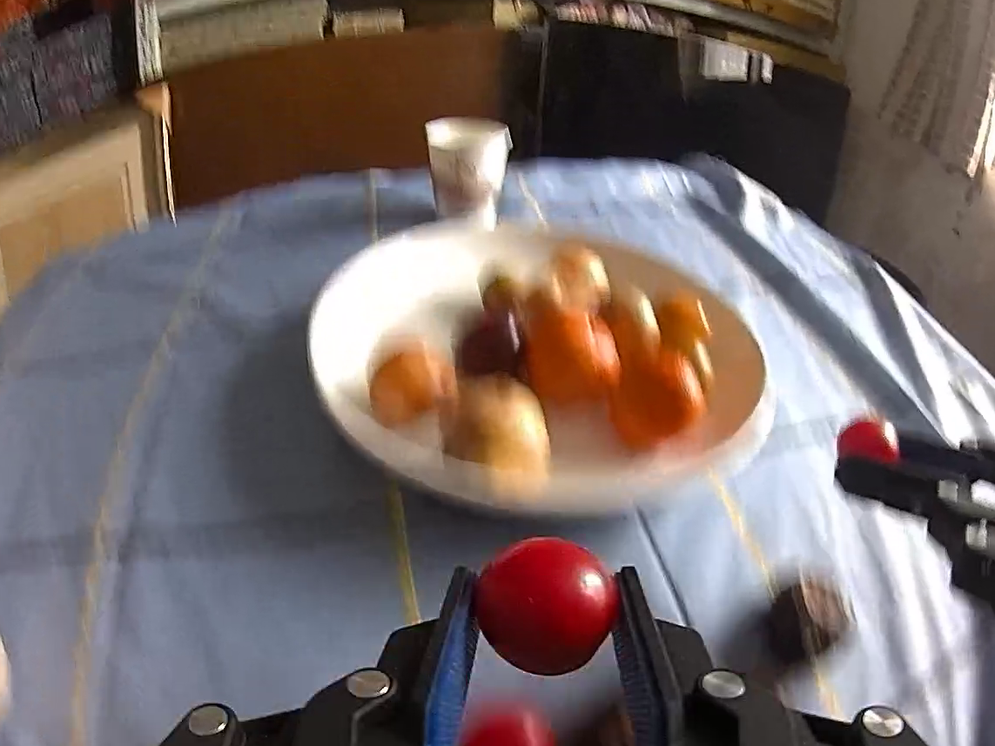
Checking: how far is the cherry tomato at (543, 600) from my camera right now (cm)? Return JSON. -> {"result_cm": 10.1}
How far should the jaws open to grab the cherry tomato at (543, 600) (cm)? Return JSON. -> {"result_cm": 2.9}
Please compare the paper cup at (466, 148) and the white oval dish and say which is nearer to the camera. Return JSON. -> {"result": "white oval dish"}
